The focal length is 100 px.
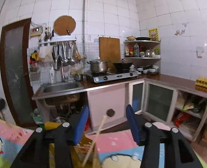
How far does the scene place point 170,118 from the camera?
1040 mm

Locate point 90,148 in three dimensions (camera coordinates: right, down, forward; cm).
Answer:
(-3.1, 14.5, 17.6)

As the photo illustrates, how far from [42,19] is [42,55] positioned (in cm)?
66.9

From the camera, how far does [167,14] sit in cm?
113.2

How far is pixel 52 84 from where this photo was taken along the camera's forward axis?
124.4cm

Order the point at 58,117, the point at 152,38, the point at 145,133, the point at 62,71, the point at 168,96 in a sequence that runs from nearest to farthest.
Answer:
the point at 145,133 < the point at 168,96 < the point at 58,117 < the point at 62,71 < the point at 152,38

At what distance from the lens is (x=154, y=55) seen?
1.550 m

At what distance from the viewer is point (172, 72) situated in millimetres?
1427

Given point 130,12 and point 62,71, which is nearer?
point 62,71

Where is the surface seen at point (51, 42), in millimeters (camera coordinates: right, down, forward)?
(-754, -600, 1142)

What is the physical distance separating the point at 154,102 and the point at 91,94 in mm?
966

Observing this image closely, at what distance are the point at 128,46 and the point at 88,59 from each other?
869 mm

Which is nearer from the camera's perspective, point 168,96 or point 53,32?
point 168,96

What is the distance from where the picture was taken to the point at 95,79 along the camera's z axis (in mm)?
1114

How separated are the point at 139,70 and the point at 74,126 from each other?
6.309ft

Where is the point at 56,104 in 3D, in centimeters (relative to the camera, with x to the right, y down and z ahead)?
(-54.0, 24.4, 98.5)

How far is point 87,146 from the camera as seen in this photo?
0.197m

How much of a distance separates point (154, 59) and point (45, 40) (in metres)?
2.015

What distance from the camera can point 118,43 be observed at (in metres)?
1.705

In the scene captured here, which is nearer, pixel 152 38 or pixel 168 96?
pixel 168 96

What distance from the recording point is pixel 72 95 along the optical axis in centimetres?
104.4

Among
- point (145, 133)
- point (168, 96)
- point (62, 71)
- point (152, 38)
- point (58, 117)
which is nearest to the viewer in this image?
point (145, 133)

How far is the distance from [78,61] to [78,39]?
1.193 ft
